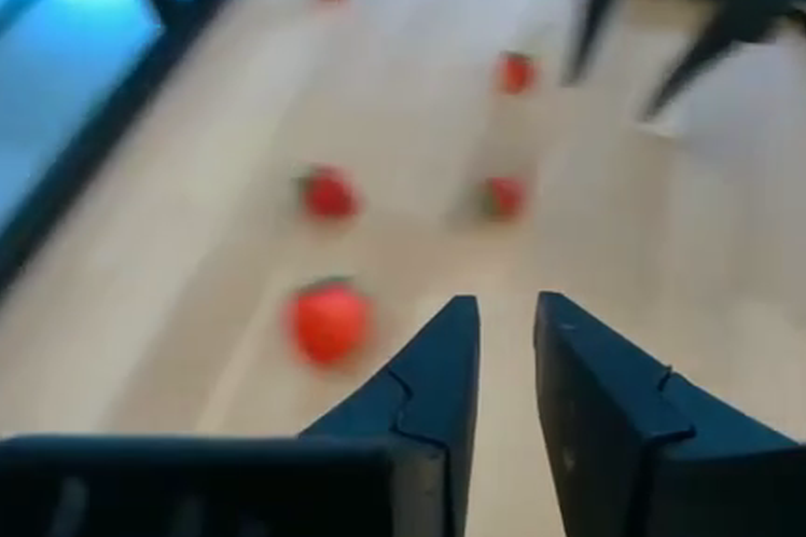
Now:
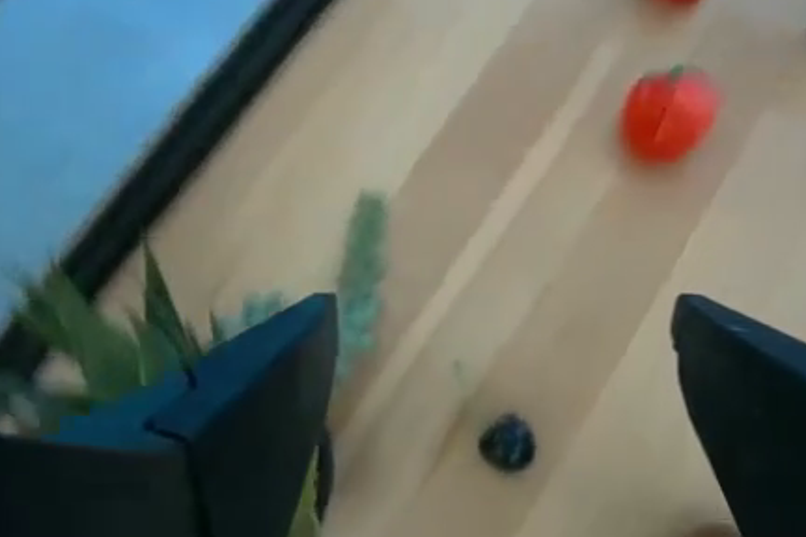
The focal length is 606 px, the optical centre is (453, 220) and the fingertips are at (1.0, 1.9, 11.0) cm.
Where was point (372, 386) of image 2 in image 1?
out of view
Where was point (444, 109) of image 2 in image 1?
[138, 346]
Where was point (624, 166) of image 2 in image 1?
[306, 369]
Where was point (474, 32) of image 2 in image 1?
[162, 273]
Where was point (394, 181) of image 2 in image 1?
[90, 419]
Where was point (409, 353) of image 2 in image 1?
out of view
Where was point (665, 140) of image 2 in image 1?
[326, 342]
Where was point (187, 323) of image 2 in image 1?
out of view
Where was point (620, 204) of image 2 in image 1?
[307, 406]
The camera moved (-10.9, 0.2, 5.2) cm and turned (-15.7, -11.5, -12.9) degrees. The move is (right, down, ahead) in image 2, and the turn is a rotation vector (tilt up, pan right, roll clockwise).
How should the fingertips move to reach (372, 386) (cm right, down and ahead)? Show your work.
Same point in image 1: out of view, so can't triangulate
Depth ≈ 29.2 cm
Right of the camera = (x − centre x) × depth / focal length = (372 − 453) × 29.2 / 606 = -3.9 cm
Down from the camera = (y − centre y) × depth / focal length = (386 − 220) × 29.2 / 606 = 8.0 cm
Offset = (right, down, depth) − fingertips = (-3.9, 8.0, 29.2) − (1.0, 1.9, 11.0) = (-4.9, 6.1, 18.2) cm
Between the fingers? no
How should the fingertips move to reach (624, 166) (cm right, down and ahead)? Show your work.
Same point in image 1: (306, 369)
Lens distortion: small
With the camera's turn undone = (306, 369) rotated by (15.7, 11.5, 12.9) degrees = (422, 178)
Shift in x = 422 − 624 = -202 px
Pixels from centre = 422 − 453 = -31 px
Depth = (focal length × move right − pixels from centre × move ahead) / shift = (606 × (-10.9) − (-31) × 5.2) / (-202) = (-6605.4 − (-161.2)) / (-202) = -6444.2 / (-202) = 31.9 cm
Right of the camera = (x − centre x) × depth / focal length = (624 − 453) × 31.9 / 606 = 9.0 cm
Down from the camera = (y − centre y) × depth / focal length = (166 − 220) × 31.9 / 606 = -2.8 cm
Offset = (right, down, depth) − fingertips = (9.0, -2.8, 31.9) − (1.0, 1.9, 11.0) = (8.0, -4.7, 20.9) cm
Between the fingers? no
